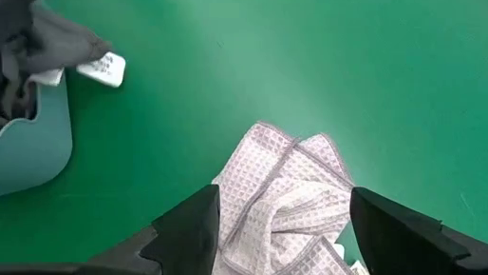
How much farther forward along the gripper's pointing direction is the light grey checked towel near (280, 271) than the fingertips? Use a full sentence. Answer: Counting only the direction the gripper points, the light grey checked towel near (280, 271) is ahead of the jaw tips by 0.118 m.
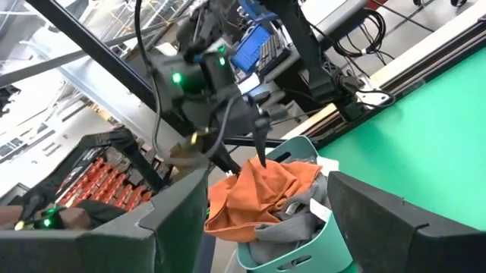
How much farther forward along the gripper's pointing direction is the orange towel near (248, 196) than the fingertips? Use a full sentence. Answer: Counting only the direction the gripper points, the orange towel near (248, 196) is ahead of the jaw tips by 0.275 m.
